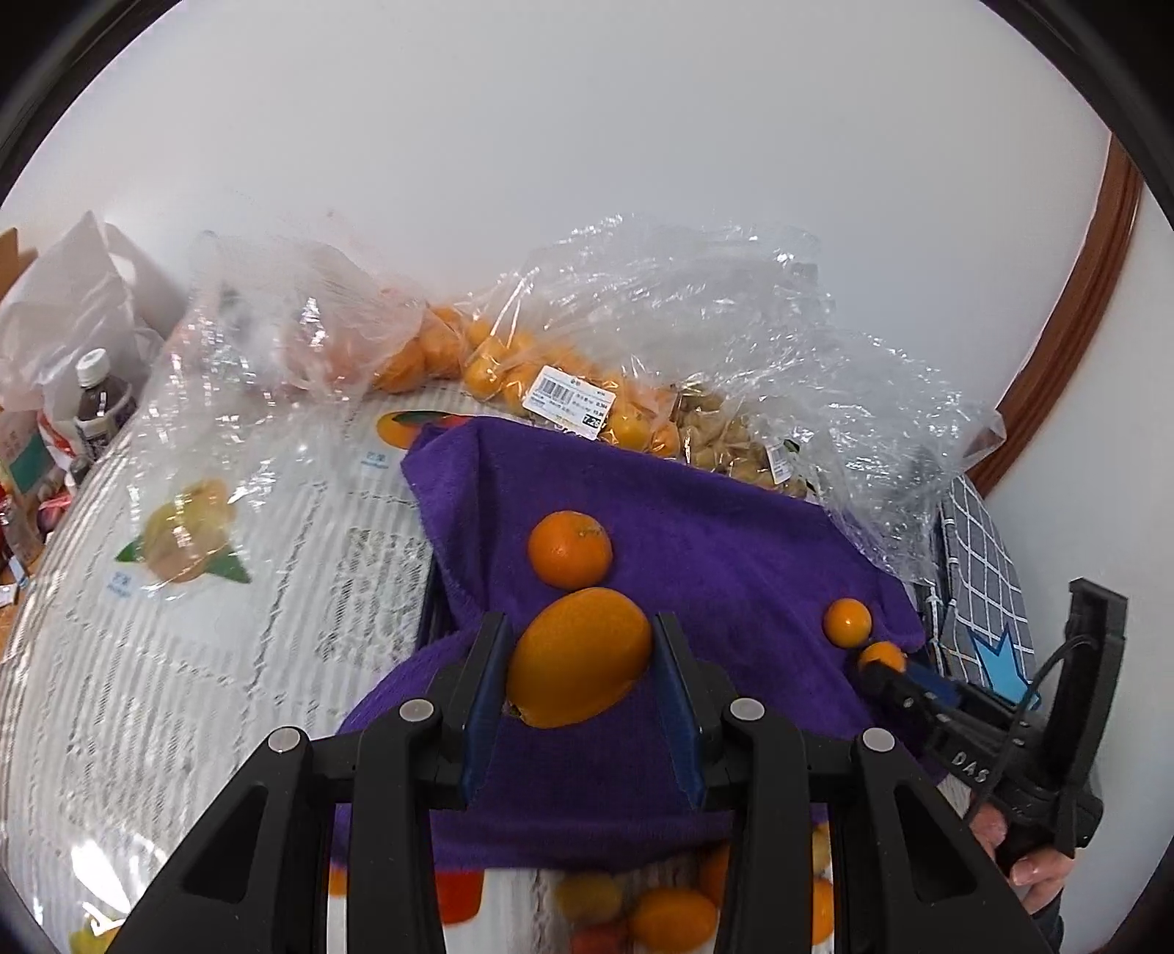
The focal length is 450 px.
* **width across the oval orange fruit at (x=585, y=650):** 0.041 m.
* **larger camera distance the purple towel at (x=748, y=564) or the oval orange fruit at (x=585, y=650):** The purple towel.
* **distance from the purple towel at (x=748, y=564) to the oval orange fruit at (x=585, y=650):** 0.210 m.
